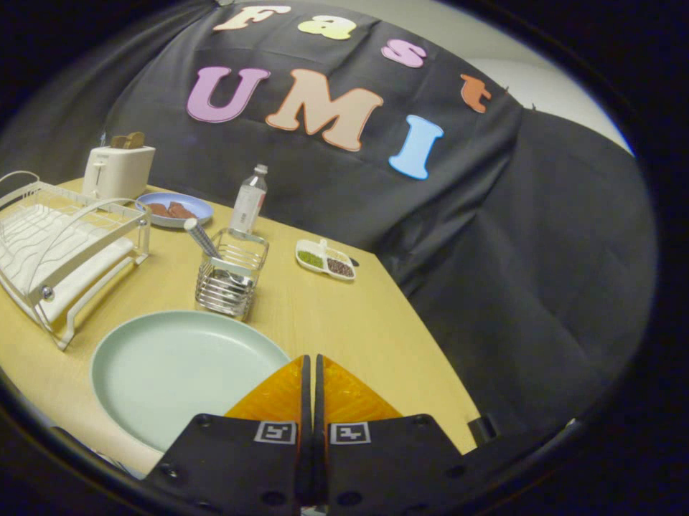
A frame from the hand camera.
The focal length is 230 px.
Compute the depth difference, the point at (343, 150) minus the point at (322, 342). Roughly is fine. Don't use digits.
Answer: thirty-eight centimetres
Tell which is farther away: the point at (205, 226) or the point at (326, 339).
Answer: the point at (205, 226)
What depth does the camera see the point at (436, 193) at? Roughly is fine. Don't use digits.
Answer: eighty-five centimetres
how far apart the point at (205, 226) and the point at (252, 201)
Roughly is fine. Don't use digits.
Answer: sixteen centimetres
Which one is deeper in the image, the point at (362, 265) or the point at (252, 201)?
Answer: the point at (362, 265)
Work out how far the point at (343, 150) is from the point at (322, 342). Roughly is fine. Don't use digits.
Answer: seventy centimetres
